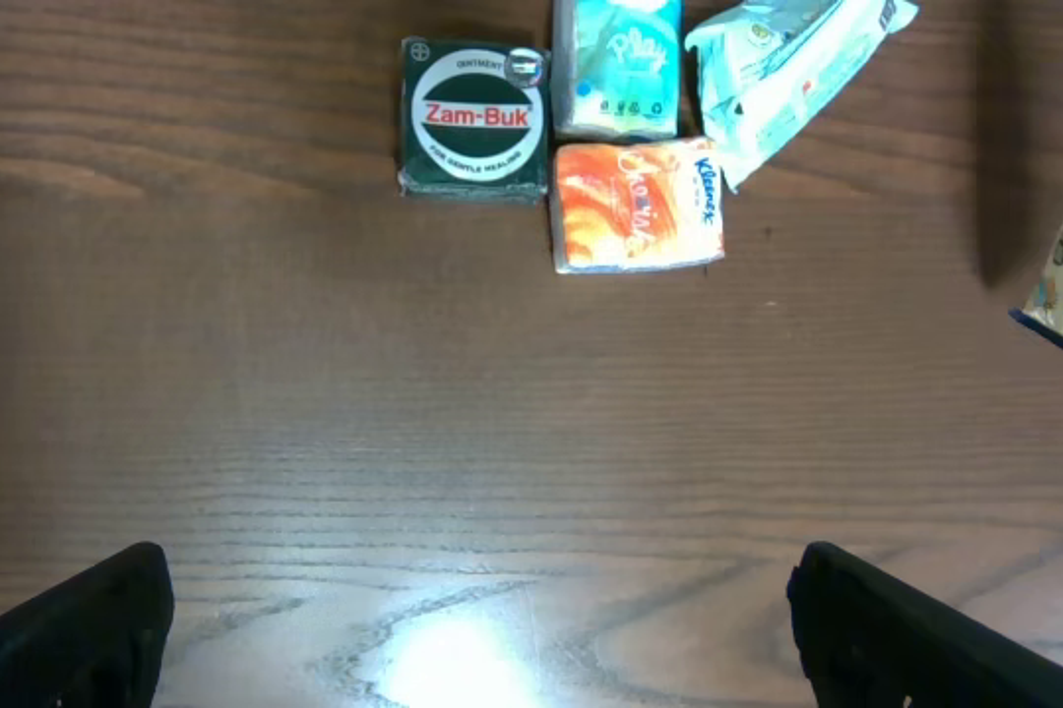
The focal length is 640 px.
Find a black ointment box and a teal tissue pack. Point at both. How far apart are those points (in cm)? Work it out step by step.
Black ointment box: at (475, 81), depth: about 26.9 cm
Teal tissue pack: at (615, 48), depth: about 26.7 cm
Gap in the image plane: about 6.0 cm
Depth gap = 26.9 - 26.7 = 0.2 cm
Straight-line distance = sqrt(gap in the image plane^2 + depth gap^2) = sqrt(6.0^2 + 0.2^2) = 6.0 cm
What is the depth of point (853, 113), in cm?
31.7
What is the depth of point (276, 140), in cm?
28.3
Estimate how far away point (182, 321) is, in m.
0.280
